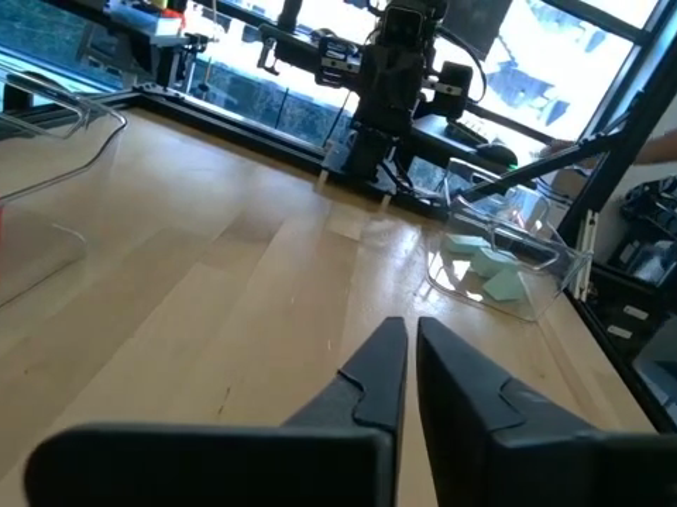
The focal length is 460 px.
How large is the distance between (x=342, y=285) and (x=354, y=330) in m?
0.074

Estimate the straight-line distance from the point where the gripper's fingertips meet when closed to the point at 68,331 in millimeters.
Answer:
263

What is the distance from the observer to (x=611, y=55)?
310.9 centimetres

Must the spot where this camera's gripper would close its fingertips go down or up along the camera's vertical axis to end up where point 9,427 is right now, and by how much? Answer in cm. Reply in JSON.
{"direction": "down", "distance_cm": 6.5}

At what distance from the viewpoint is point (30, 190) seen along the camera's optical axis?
0.389 m

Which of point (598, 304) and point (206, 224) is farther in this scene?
point (598, 304)

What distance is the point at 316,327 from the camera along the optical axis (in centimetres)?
38.9

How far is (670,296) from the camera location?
792 mm

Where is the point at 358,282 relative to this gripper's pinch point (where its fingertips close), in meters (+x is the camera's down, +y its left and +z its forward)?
(0.011, -0.006, 0.377)

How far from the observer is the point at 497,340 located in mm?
479

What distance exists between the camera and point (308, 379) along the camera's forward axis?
12.95 inches

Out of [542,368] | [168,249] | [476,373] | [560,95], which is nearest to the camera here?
[476,373]

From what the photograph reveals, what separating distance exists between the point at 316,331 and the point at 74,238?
0.211 meters

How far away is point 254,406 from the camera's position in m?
0.290

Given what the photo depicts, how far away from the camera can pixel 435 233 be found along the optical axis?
714 millimetres

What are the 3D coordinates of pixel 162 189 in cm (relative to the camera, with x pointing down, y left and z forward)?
(-7.1, 19.4, 51.5)

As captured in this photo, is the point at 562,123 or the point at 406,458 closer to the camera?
the point at 406,458

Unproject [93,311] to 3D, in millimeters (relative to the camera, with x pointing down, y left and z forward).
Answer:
(40, 165, 315)

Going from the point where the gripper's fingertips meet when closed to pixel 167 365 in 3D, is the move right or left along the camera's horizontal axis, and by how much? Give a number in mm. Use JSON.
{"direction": "left", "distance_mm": 125}

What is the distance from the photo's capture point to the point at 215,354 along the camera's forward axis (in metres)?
0.319

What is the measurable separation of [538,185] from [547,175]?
2.2 centimetres

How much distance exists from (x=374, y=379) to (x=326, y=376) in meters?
0.278

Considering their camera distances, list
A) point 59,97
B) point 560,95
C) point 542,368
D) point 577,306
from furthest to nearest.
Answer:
point 560,95, point 577,306, point 59,97, point 542,368

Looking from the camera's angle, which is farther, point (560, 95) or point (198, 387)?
point (560, 95)

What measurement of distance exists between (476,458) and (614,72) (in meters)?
3.895

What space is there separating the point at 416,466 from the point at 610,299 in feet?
2.220

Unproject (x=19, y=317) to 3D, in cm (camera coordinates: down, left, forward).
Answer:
(4.0, 19.7, 29.0)
